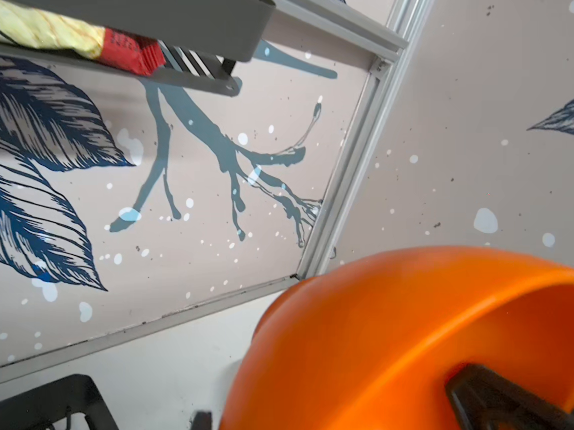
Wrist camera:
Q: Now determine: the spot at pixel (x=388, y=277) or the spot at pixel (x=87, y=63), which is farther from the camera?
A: The spot at pixel (x=87, y=63).
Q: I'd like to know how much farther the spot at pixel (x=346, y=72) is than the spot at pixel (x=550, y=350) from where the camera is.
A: About 18.0 inches.
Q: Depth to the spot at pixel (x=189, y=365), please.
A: About 16.1 inches.
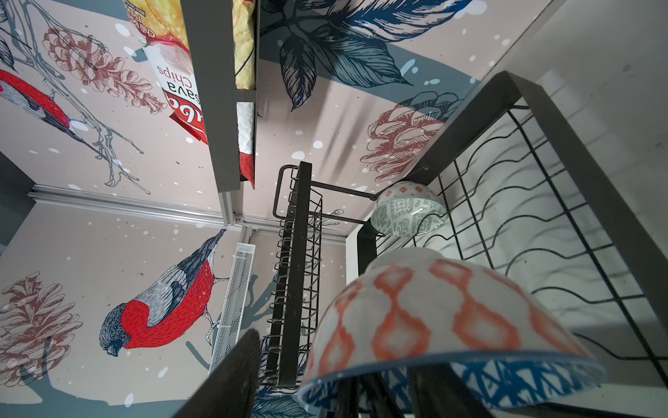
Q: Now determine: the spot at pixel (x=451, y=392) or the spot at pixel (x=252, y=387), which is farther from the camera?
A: The spot at pixel (x=252, y=387).
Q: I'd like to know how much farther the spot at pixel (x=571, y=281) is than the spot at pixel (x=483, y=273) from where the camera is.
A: About 4.8 inches.
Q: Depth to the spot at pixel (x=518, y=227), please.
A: About 10.0 inches.
